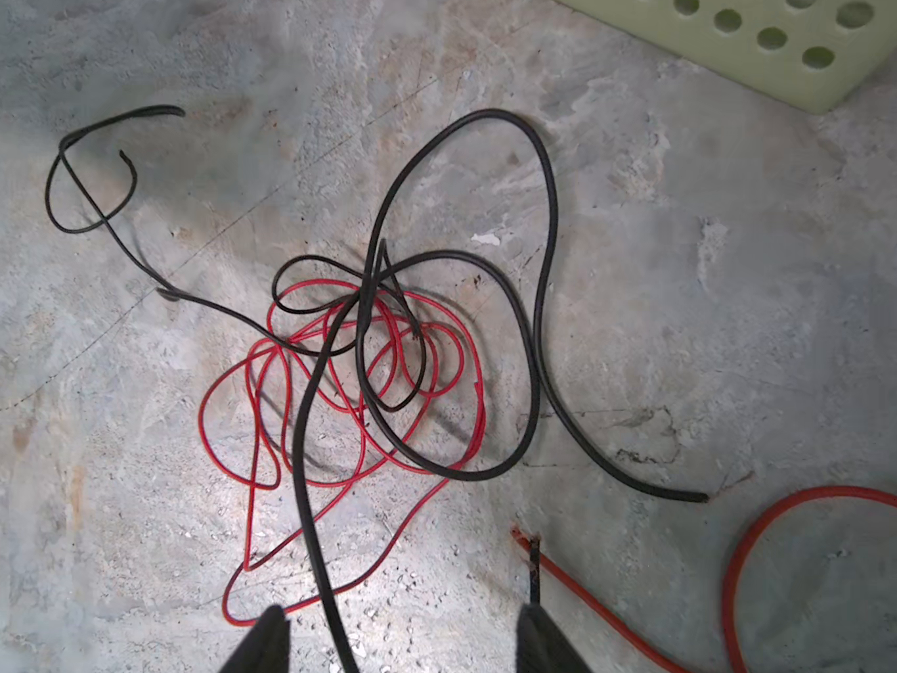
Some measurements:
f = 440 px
Q1. In which direction and by how much should the end effector translate sideways to align with the outer green basket at x=798, y=43? [centimeters] Just the number. Positive means left.
A1. -12.7

Q2. 5 cm forward along the gripper axis — would that still leave it short of the outer green basket at x=798, y=43?
A2. Yep

